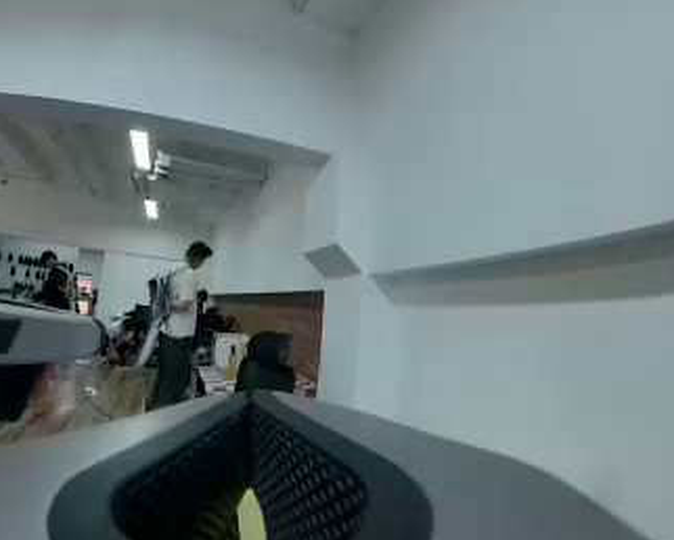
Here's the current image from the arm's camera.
From the lens, the point at x=5, y=258 is about 3.91 m away.
The additional distance from the camera to the point at x=116, y=260, beyond the point at x=507, y=310, is 3.74 m.
The distance separating the point at x=109, y=227 and the point at x=507, y=310 is roughly 6.21 m.
In the real scene, the point at x=19, y=229 and the point at x=172, y=191 are separated by 3.22 m, point to point.
